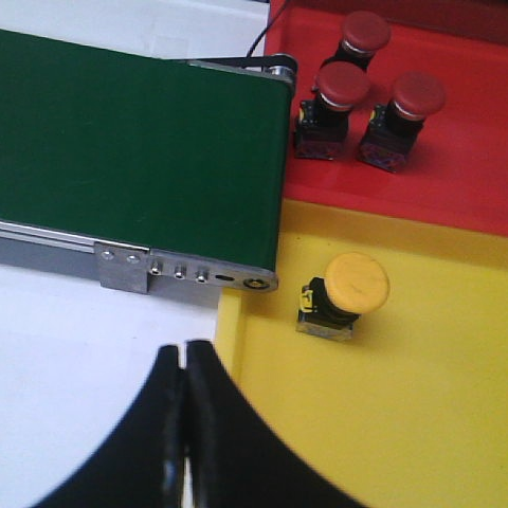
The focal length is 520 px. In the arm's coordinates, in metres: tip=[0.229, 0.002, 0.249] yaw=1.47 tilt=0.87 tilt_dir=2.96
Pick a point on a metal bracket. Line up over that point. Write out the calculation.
Metal bracket: at (122, 264)
Going straight down, the gripper lands at: (161, 479)
Gap right in the picture ~ -0.027 m
Gap up in the picture ~ 0.120 m
Picture right, in the arm's axes = (cos(yaw), sin(yaw)) = (cos(1.47), sin(1.47)) = (0.101, 0.995)
Picture up, in the arm's axes = (-sin(yaw), cos(yaw)) = (-0.995, 0.101)
Move = gap right * picture right + gap up * picture up = -0.027 * (0.101, 0.995) + 0.120 * (-0.995, 0.101) = (-0.122, -0.015) m
Goal = tip + move = (0.229, 0.002) + (-0.122, -0.015) = (0.107, -0.013) m
Length of the move = sqrt((-0.122)**2 + (-0.015)**2) = 0.123 m
Lined up already (within 0.02 m)? 0.123 >= 0.02, so no
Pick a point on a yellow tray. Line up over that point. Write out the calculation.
Yellow tray: at (406, 412)
Going straight down, the gripper lands at: (161, 479)
Gap right in the picture ~ 0.160 m
Gap up in the picture ~ 0.039 m
Picture right, in the arm's axes = (cos(yaw), sin(yaw)) = (cos(1.47), sin(1.47)) = (0.101, 0.995)
Picture up, in the arm's axes = (-sin(yaw), cos(yaw)) = (-0.995, 0.101)
Move = gap right * picture right + gap up * picture up = 0.160 * (0.101, 0.995) + 0.039 * (-0.995, 0.101) = (-0.023, 0.163) m
Goal = tip + move = (0.229, 0.002) + (-0.023, 0.163) = (0.206, 0.165) m
Length of the move = sqrt((-0.023)**2 + 0.163**2) = 0.165 m
Lined up already (within 0.02 m)? 0.165 >= 0.02, so no
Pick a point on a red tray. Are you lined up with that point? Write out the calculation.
Red tray: at (460, 180)
Going straight down, the gripper lands at: (161, 479)
Gap right in the picture ~ 0.245 m
Gap up in the picture ~ 0.223 m
Picture right, in the arm's axes = (cos(yaw), sin(yaw)) = (cos(1.47), sin(1.47)) = (0.101, 0.995)
Picture up, in the arm's axes = (-sin(yaw), cos(yaw)) = (-0.995, 0.101)
Move = gap right * picture right + gap up * picture up = 0.245 * (0.101, 0.995) + 0.223 * (-0.995, 0.101) = (-0.197, 0.266) m
Goal = tip + move = (0.229, 0.002) + (-0.197, 0.266) = (0.032, 0.268) m
Length of the move = sqrt((-0.197)**2 + 0.266**2) = 0.331 m
Lined up (within 0.02 m)? 0.331 >= 0.02, so no
